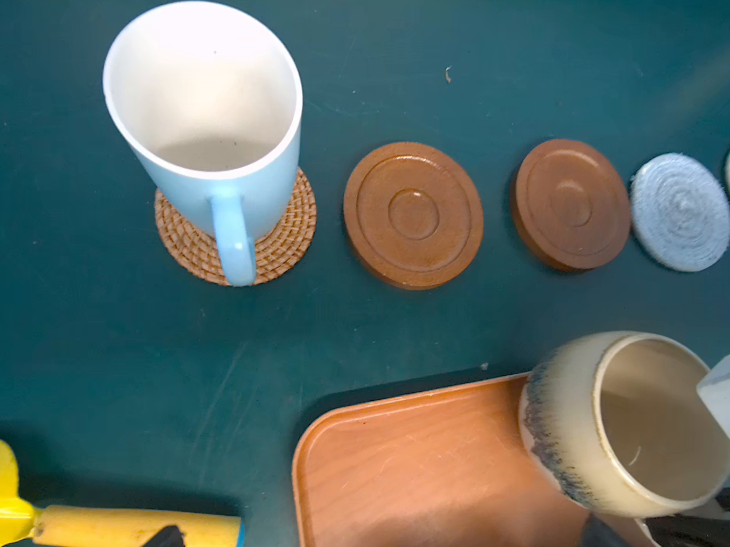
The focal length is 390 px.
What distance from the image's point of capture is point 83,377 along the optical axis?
24.0cm

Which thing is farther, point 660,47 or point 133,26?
point 660,47

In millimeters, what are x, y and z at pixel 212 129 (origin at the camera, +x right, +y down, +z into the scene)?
(-92, -80, 250)

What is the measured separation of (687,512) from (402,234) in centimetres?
23.0

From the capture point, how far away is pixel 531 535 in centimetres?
25.7

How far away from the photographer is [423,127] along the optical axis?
32.9 cm

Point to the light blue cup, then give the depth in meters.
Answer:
(215, 130), 0.250 meters

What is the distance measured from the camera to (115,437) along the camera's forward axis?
234 millimetres

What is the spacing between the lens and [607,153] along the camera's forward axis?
35.8cm

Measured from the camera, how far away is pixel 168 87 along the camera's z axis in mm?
211

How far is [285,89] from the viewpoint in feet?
0.664

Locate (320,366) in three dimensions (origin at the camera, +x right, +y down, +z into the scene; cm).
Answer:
(-3.0, 6.1, 26.5)

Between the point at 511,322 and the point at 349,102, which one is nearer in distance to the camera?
the point at 511,322

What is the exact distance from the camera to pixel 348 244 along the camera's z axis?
0.291 metres

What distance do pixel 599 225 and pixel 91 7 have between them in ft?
1.359

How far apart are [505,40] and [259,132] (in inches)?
9.99

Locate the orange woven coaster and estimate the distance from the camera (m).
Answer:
(288, 233), 0.281 m

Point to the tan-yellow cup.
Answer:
(626,419)

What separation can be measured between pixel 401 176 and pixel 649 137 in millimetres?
255

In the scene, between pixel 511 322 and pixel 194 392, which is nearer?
pixel 194 392
